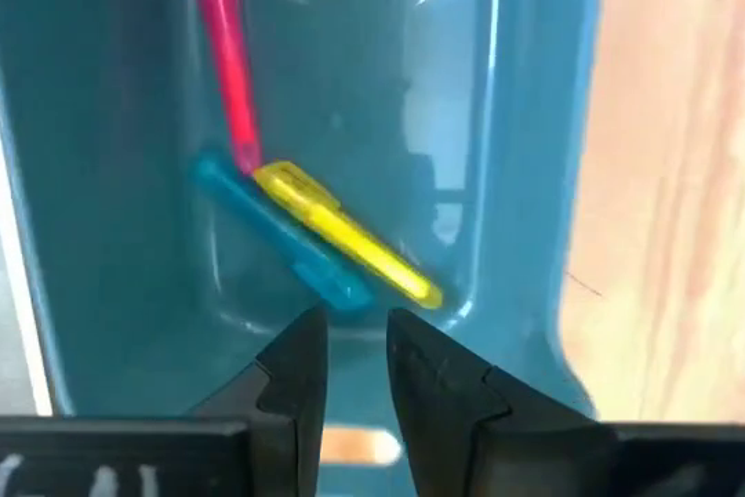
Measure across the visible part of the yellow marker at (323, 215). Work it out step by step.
Physical size ≈ 8.5 cm
Opposite edges: (265, 164), (430, 309)
Apparent size = sqrt((430 - 265)^2 + (309 - 164)^2) = 220 px
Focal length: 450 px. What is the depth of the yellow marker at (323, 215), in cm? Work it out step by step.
Depth = focal length * physical size / apparent size = 450 * 8.5 / 220 = 17.4 cm
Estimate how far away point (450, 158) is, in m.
0.168
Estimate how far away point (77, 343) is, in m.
0.127
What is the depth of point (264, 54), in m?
0.166
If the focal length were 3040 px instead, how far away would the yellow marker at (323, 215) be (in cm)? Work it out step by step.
Depth = focal length * physical size / apparent size = 3040 * 8.5 / 220 = 117.5 cm
